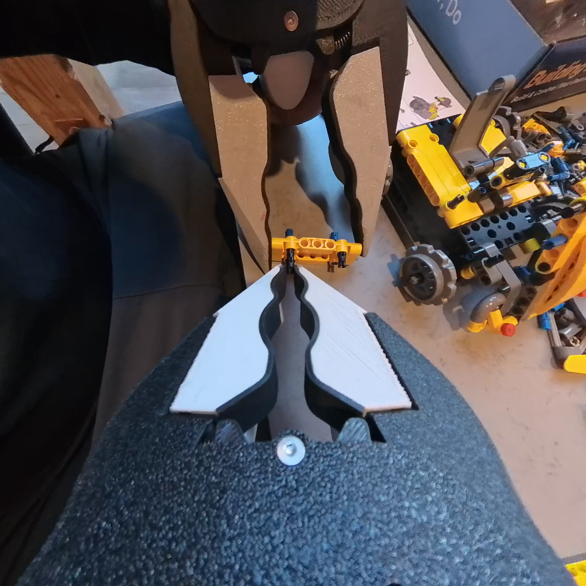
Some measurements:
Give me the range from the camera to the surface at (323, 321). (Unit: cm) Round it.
9
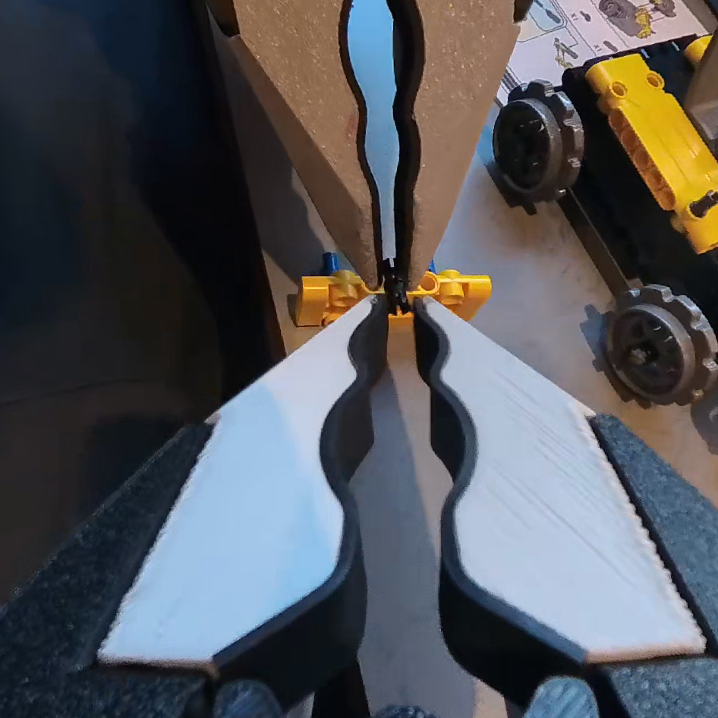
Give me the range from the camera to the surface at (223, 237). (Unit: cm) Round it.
29
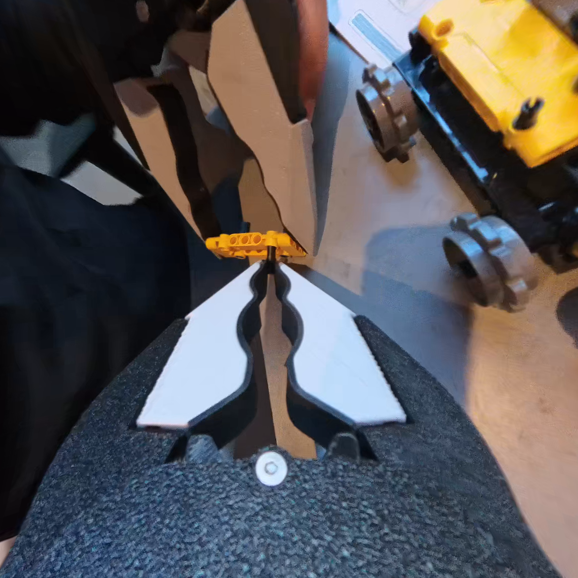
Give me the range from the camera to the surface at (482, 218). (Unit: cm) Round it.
10
